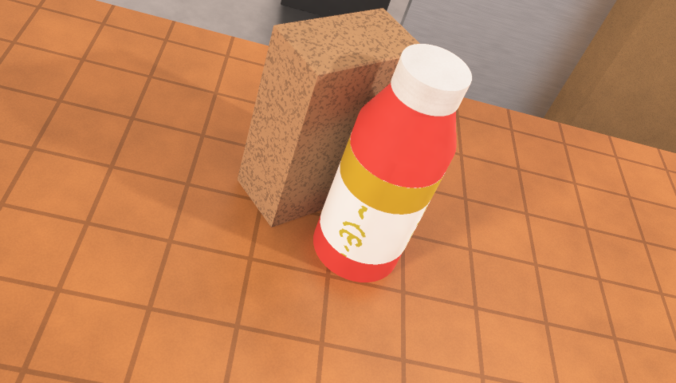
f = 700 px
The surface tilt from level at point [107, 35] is 0°.
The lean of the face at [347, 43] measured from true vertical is 90°.
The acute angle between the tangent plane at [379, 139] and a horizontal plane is 67°.
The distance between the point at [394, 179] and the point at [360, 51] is 2.3 inches.
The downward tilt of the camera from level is 44°.
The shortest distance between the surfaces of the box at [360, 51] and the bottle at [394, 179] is 0.2 inches.
